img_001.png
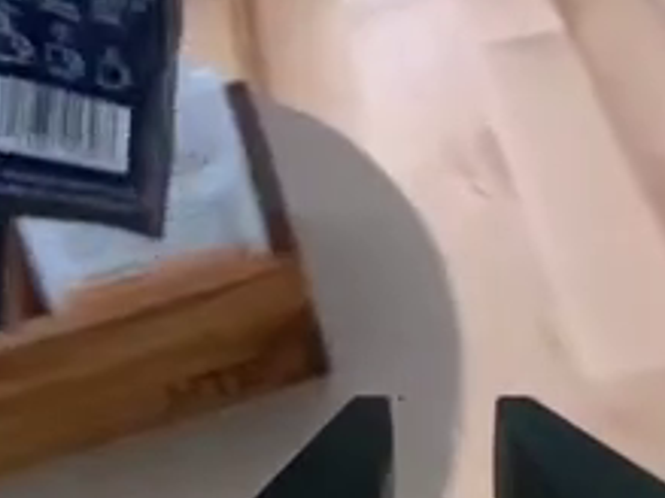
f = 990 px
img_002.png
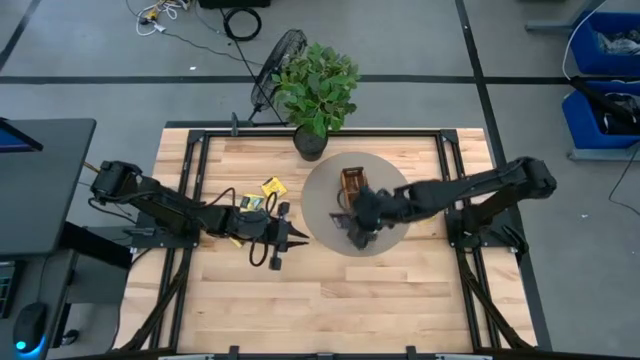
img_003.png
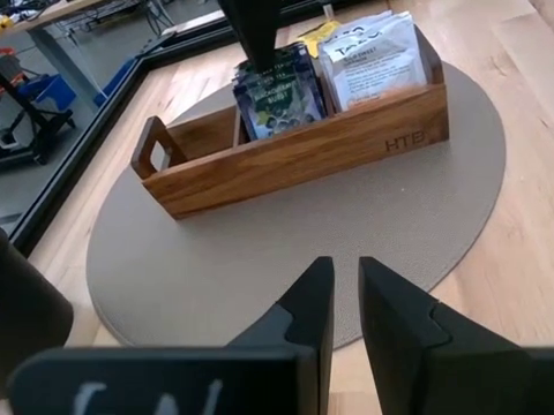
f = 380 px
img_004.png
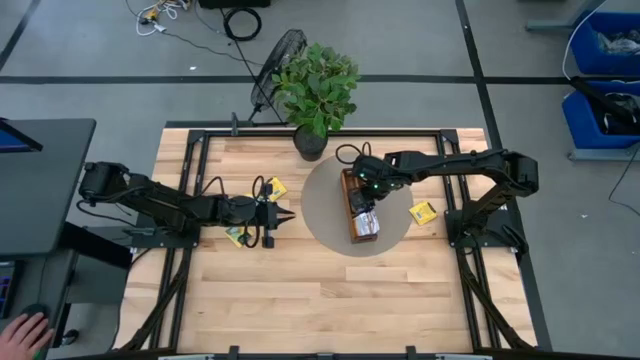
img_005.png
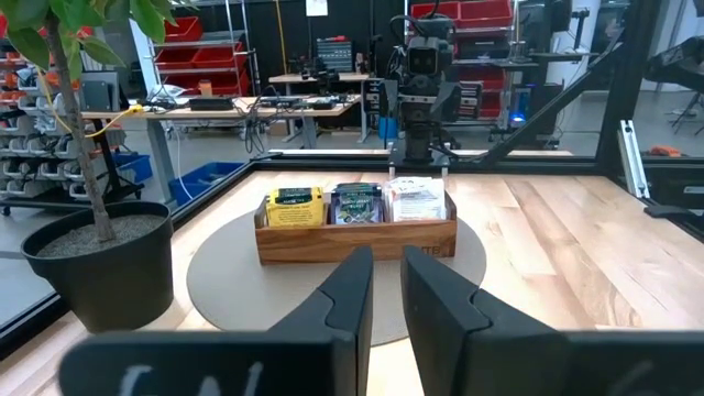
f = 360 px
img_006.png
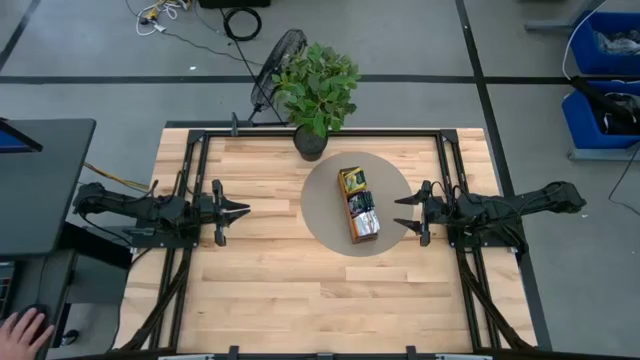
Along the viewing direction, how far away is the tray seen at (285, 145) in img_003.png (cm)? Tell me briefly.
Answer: Looks like 28.1 cm.
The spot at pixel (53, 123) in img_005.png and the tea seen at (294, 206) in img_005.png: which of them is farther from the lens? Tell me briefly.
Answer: The spot at pixel (53, 123) in img_005.png.
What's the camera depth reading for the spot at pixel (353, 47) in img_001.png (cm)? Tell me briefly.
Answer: Maybe 43.8 cm.
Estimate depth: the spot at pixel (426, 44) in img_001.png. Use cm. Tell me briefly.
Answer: It's 43.0 cm away.
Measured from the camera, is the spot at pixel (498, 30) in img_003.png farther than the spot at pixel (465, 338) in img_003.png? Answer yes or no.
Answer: yes
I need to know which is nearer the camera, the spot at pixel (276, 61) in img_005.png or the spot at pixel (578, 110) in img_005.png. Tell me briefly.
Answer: The nearer one is the spot at pixel (578, 110) in img_005.png.
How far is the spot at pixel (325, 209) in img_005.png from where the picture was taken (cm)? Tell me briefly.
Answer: Estimated at 47.2 cm.
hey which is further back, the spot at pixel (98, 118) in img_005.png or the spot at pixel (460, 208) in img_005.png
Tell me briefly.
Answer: I think the spot at pixel (98, 118) in img_005.png.
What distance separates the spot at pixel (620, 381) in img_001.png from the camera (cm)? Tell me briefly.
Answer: Close to 28.0 cm.
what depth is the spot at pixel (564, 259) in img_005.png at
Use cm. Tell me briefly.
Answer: 42.7 cm, roughly.
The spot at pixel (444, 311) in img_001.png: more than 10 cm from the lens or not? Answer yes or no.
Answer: yes
